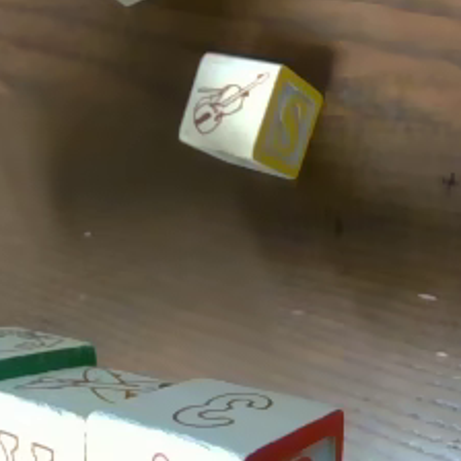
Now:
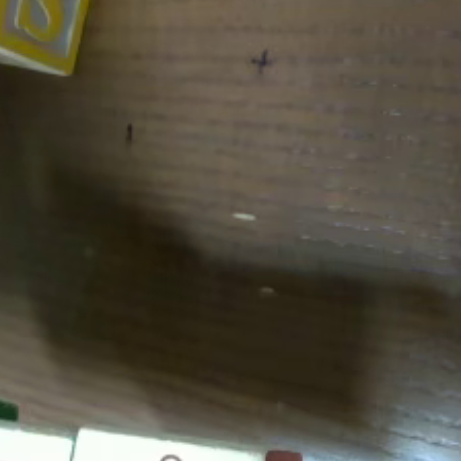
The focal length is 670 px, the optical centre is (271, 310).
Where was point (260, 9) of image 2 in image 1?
[451, 143]
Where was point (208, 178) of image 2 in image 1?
[400, 265]
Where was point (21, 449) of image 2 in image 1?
moved
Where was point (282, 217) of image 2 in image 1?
[458, 299]
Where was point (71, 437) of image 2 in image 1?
moved
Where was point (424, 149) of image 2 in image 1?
out of view
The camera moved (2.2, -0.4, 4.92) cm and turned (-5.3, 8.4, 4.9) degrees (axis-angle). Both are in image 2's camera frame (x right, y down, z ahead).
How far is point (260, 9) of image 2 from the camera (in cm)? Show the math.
Match in image 1: (451, 143)
Lens distortion: small
With the camera's turn undone = (451, 143) rotated by (5.3, -8.4, -4.9) degrees = (335, 70)
Shift in x = 335 - 260 = 75 px
Pixels from centre = 335 - 271 = 64 px
Depth = (focal length × move right - pixels from centre × move ahead) / shift = (670 × 2.2 - 64 × 4.92) / 75 = (1474 - 314.88) / 75 = 1159.12 / 75 = 15.5 cm
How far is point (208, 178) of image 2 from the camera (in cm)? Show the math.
Match in image 1: (400, 265)
Lens distortion: small
With the camera's turn undone = (400, 265) rotated by (5.3, -8.4, -4.9) degrees = (294, 197)
Shift in x = 294 - 208 = 86 px
Pixels from centre = 294 - 271 = 23 px
Depth = (focal length × move right - pixels from centre × move ahead) / shift = (670 × 2.2 - 23 × 4.92) / 86 = (1474 - 113.16) / 86 = 1360.84 / 86 = 15.8 cm
